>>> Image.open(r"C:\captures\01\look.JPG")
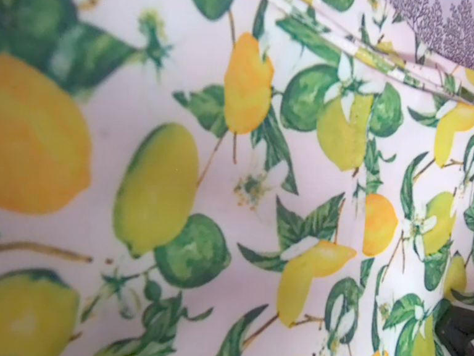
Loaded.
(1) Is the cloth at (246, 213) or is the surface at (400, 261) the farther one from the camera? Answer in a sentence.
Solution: That would be the surface at (400, 261).
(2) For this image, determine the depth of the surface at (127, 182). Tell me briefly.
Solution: Estimated at 91 millimeters.
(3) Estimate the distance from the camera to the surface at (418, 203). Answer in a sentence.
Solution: It's roughly 159 millimeters from the lens.
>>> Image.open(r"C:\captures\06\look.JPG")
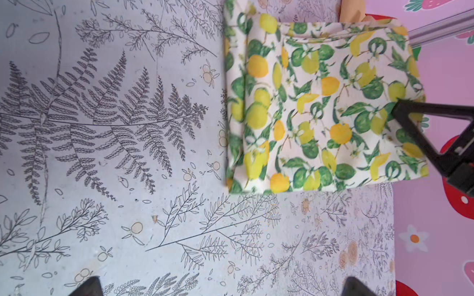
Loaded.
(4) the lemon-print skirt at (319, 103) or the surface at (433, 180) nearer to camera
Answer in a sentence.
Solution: The closer one is the lemon-print skirt at (319, 103).
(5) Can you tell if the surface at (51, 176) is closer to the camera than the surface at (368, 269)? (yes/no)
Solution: yes
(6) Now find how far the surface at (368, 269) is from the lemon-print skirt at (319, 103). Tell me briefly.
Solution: Best guess: 370 millimeters.
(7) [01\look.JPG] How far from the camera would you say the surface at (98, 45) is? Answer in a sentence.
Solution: The depth is 85 millimeters.
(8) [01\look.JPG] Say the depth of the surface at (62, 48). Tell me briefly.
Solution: 81 millimeters or so.
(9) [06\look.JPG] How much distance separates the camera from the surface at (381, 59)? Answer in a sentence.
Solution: It's 269 millimeters away.
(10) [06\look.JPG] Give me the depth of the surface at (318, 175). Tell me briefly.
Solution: About 252 millimeters from the camera.
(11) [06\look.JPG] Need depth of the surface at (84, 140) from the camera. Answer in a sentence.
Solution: It's 158 millimeters away.
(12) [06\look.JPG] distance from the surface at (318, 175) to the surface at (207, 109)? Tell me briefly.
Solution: Estimated: 128 millimeters.
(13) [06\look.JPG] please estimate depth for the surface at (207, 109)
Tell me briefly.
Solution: Roughly 232 millimeters from the viewpoint.
